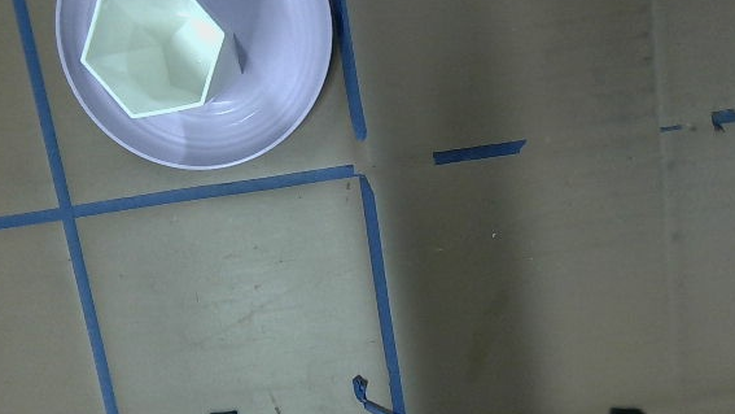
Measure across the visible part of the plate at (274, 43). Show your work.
True span: about 20.1 cm
Opposite edges: (56, 28), (332, 28)
Apparent span = 332 - 56 = 276 px
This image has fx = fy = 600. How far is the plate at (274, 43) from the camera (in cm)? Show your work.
Distance from the camera = focal length * true span / apparent span = 600 * 20.1 / 276 = 43.7 cm
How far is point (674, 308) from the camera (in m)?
0.502
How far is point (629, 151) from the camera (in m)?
0.480
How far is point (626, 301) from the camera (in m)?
0.500
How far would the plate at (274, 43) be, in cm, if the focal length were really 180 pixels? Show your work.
Distance from the camera = focal length * true span / apparent span = 180 * 20.1 / 276 = 13.1 cm
